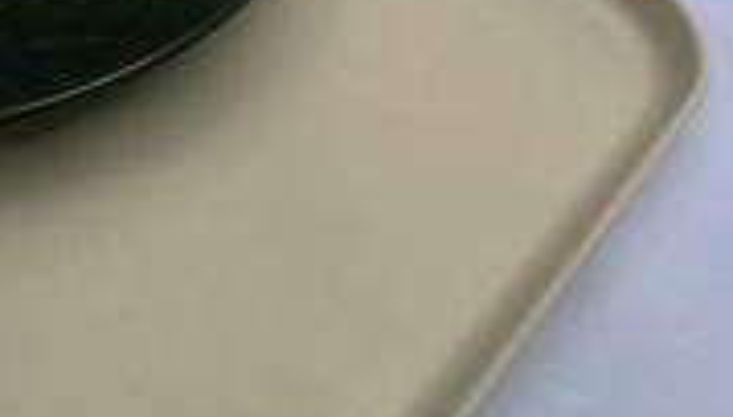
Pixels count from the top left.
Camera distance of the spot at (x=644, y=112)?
8.6 in

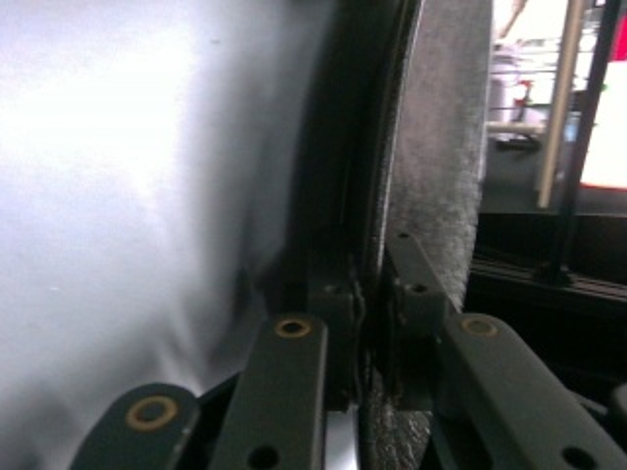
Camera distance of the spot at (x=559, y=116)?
57.4 in

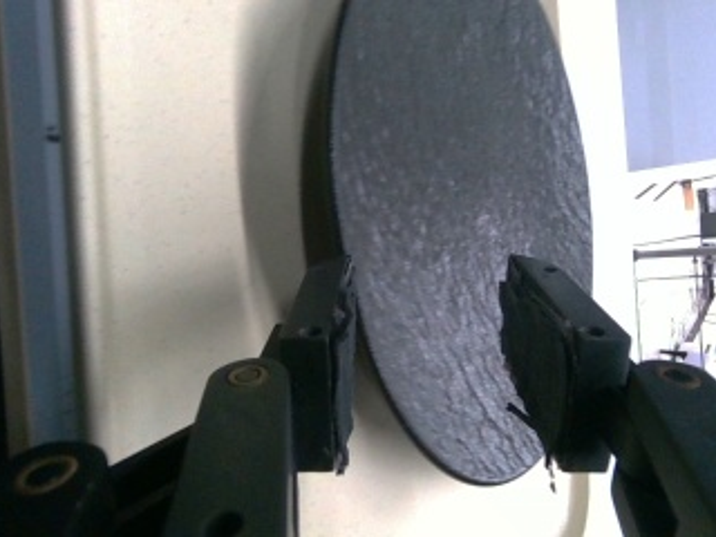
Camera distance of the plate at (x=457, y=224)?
7.3 in

